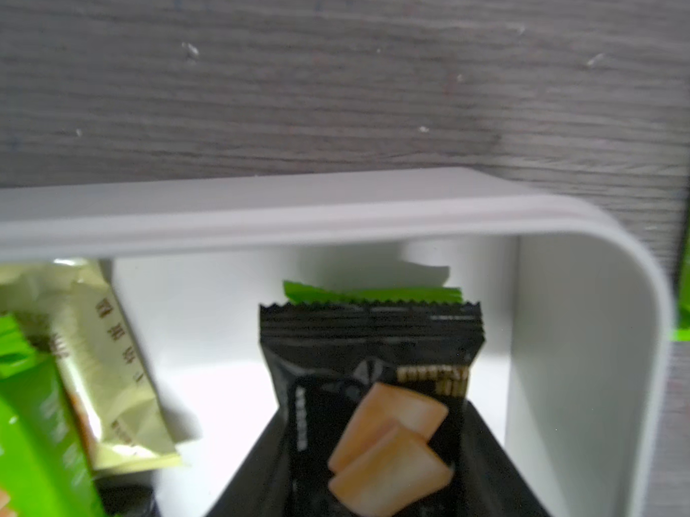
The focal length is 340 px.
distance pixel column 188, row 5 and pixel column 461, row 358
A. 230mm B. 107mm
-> B. 107mm
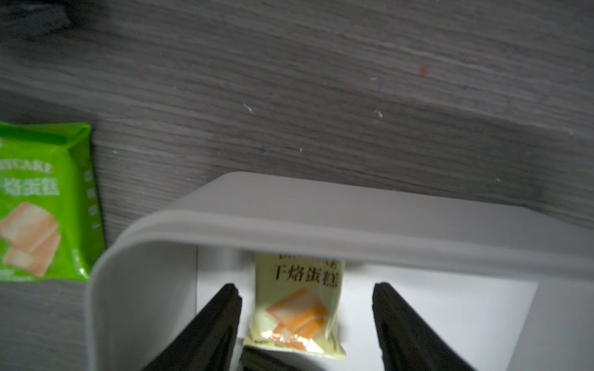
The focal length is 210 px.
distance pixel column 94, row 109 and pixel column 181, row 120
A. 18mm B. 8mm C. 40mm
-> C. 40mm
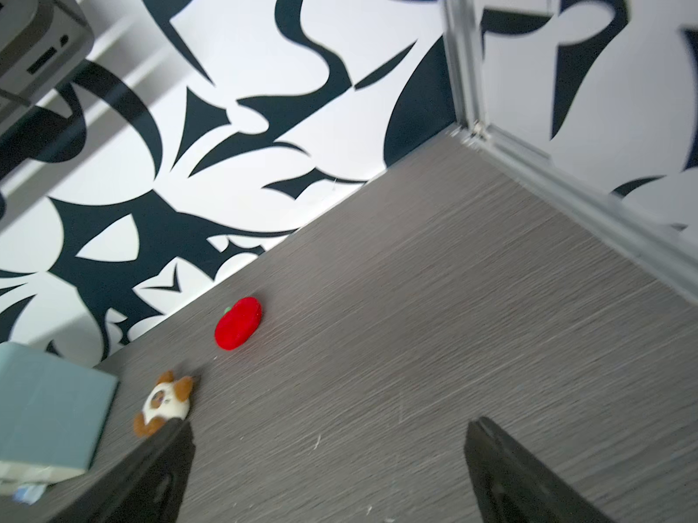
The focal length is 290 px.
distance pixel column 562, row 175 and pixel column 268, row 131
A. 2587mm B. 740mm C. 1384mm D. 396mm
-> D. 396mm
